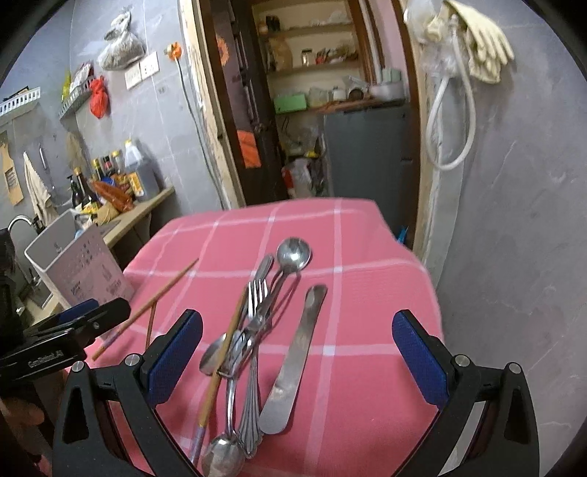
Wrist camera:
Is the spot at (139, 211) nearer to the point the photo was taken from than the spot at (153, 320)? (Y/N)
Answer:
N
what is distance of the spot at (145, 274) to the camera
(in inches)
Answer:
12.9 inches
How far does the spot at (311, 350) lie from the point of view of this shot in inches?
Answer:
6.7 inches
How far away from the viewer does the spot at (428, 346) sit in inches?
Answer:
2.8 inches
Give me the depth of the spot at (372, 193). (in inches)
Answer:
42.0 inches
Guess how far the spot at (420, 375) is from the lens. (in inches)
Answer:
2.8 inches
